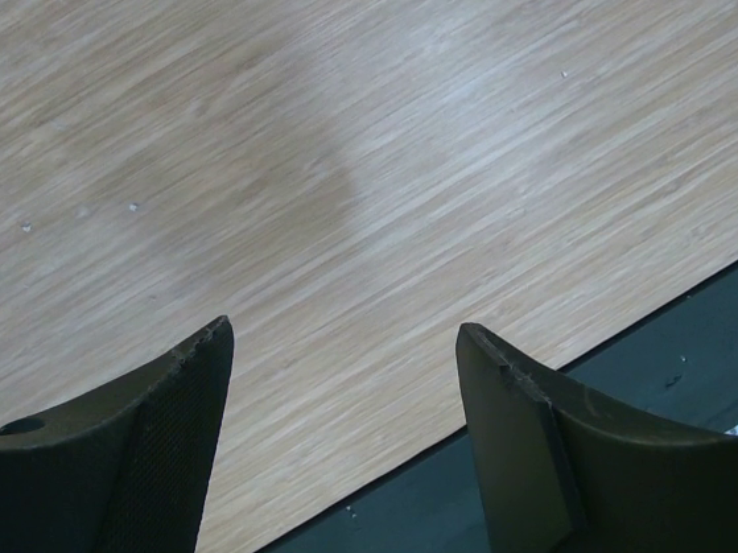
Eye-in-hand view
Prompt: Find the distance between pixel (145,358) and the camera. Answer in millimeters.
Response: Approximately 248 mm.

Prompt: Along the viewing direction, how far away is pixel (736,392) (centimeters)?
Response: Approximately 32.9 cm.

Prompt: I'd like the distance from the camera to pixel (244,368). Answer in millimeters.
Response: Approximately 260 mm.

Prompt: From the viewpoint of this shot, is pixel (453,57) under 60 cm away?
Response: Yep.

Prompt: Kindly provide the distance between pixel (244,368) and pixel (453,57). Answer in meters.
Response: Approximately 0.179 m.

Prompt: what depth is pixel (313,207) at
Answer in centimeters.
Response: Approximately 24.1 cm.

